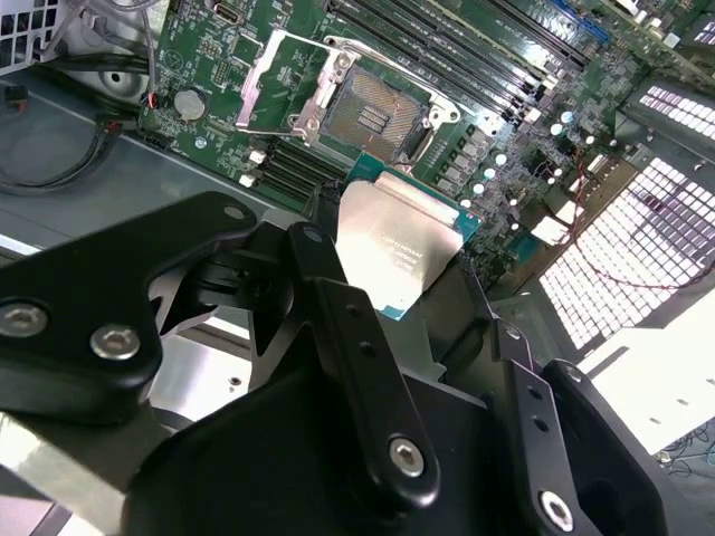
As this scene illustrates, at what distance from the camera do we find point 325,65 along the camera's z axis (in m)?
0.279

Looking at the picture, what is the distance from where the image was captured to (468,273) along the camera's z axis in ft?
0.485

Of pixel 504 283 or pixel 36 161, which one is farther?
pixel 504 283

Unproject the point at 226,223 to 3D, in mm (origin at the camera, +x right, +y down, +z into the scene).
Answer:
(-30, -9, 101)

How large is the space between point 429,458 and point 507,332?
0.213ft

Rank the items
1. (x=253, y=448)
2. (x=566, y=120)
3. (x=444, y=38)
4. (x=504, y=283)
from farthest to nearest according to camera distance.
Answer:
(x=504, y=283), (x=566, y=120), (x=444, y=38), (x=253, y=448)

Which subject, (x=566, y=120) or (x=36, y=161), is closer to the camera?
(x=36, y=161)

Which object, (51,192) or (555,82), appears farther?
(555,82)

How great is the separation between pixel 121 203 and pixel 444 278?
0.650 ft

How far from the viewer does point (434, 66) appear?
0.928 ft

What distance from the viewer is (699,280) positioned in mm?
218

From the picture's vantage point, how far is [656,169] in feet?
0.902

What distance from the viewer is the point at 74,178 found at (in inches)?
9.55

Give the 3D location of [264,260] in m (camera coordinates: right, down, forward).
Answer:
(-0.022, -0.001, 0.106)

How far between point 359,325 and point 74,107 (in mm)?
312

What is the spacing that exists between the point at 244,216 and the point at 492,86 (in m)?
0.240

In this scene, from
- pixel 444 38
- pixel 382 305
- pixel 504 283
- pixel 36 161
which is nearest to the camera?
pixel 382 305

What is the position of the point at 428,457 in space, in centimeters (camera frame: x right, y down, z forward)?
(1.1, 2.9, 6.5)

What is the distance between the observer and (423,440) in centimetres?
6.7

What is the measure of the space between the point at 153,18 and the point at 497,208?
0.272m

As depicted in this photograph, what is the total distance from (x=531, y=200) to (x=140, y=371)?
1.067 feet

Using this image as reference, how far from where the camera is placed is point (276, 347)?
101 mm

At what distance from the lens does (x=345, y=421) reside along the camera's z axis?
0.221 feet
